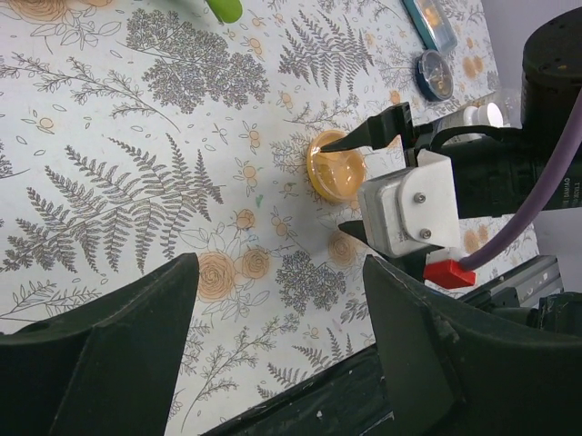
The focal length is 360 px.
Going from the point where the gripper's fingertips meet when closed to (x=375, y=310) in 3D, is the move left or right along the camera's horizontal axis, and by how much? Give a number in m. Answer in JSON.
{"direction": "right", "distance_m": 0.035}

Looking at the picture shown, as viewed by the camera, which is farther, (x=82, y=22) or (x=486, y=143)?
(x=82, y=22)

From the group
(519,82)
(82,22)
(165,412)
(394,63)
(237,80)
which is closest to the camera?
(165,412)

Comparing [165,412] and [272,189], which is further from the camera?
[272,189]

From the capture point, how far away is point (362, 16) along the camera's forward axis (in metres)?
0.451

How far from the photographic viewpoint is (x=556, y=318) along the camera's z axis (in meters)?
0.416

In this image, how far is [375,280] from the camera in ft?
0.434

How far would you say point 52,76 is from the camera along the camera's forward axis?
0.243 meters

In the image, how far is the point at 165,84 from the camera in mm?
289

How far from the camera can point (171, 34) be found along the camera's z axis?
11.73 inches

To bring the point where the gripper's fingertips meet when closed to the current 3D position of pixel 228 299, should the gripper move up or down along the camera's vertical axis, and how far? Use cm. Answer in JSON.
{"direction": "down", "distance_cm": 4.6}

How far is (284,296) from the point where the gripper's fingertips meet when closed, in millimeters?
182

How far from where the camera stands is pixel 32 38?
240 millimetres

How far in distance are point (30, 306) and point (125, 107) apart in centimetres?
15.3

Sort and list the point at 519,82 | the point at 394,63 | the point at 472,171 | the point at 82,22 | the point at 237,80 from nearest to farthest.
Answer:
the point at 472,171 → the point at 82,22 → the point at 237,80 → the point at 394,63 → the point at 519,82

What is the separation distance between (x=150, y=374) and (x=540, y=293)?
73.6 cm

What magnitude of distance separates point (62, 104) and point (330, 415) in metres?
0.344

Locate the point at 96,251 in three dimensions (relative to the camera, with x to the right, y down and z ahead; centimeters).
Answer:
(-12.9, 2.1, 24.4)

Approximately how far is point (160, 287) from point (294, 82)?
1.023ft

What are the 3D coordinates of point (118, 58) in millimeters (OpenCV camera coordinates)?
(-127, -125, 271)

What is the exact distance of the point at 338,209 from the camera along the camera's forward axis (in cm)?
37.8

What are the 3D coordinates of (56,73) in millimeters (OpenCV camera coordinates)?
(-158, -103, 245)

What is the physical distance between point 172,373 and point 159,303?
0.096ft

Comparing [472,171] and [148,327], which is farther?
[472,171]

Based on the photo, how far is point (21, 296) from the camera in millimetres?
217

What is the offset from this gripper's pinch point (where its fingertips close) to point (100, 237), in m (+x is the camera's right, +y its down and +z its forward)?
(-0.126, -0.007, 0.097)

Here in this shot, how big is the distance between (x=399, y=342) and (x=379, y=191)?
3.69 inches
